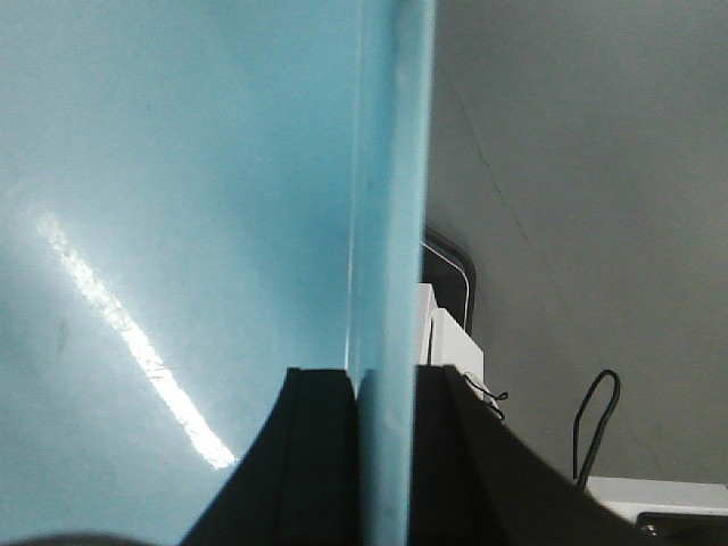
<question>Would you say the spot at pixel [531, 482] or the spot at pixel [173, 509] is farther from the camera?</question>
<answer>the spot at pixel [173, 509]</answer>
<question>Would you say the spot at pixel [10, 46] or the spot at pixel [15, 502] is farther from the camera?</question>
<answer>the spot at pixel [15, 502]</answer>
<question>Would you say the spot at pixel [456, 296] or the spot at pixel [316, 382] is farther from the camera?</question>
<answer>the spot at pixel [456, 296]</answer>
